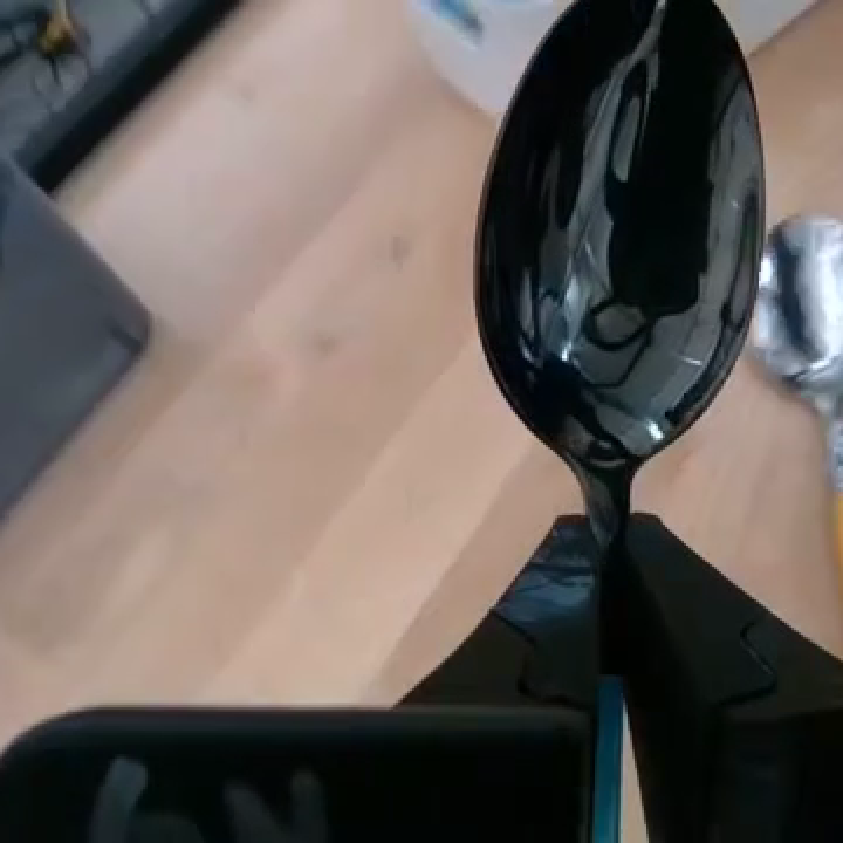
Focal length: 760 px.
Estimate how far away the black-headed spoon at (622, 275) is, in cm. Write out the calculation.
True span ≈ 3.7 cm
Edge pixels: (476, 275), (757, 275)
Apparent span = 757 - 476 = 281 px
Distance = focal length × true span / apparent span = 760 × 3.7 / 281 = 10.0 cm
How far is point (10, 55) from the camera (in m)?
2.063
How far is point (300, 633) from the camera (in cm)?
24.6
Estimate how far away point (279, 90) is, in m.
0.379
